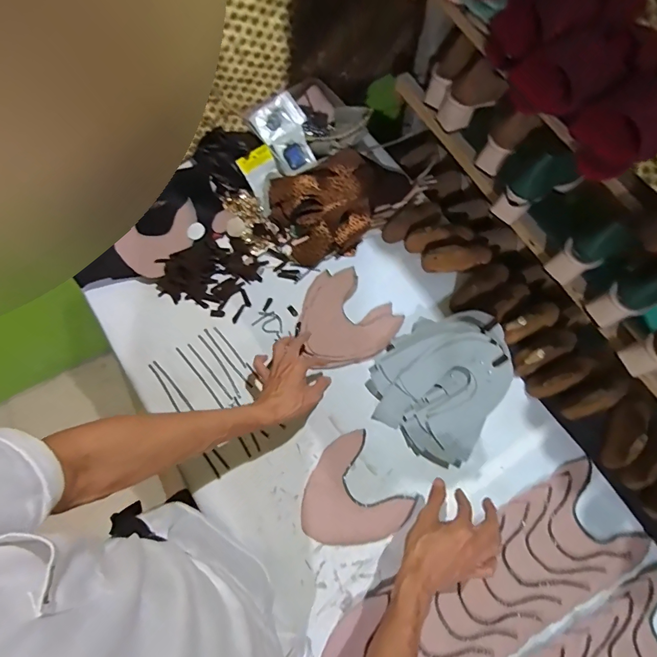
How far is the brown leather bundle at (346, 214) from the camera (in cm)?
80.6
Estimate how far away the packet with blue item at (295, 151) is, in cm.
83.5
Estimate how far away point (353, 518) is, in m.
0.653
